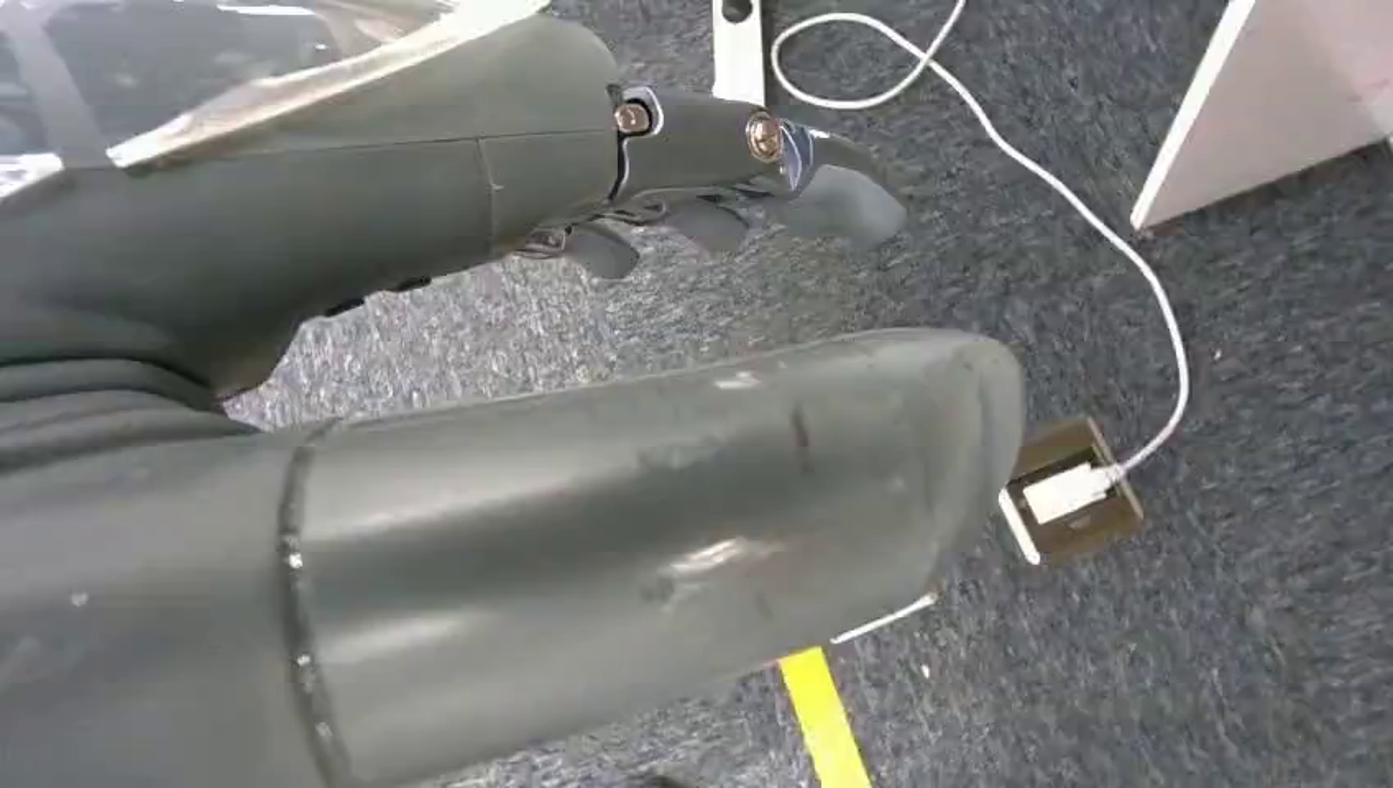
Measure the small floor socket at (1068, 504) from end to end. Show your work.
Actual size: about 12.1 cm
Edge pixels: (1035, 437), (1092, 551)
Size in pixels = sqrt((1092 - 1035)^2 + (551 - 437)^2) = 127 px
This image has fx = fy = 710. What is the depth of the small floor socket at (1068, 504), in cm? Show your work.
Distance from the camera = focal length * actual size / size in pixels = 710 * 12.1 / 127 = 67.6 cm
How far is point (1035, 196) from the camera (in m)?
0.77
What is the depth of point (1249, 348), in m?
0.71
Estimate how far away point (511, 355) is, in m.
0.81
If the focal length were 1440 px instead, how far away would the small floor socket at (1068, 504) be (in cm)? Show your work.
Distance from the camera = focal length * actual size / size in pixels = 1440 * 12.1 / 127 = 137.2 cm
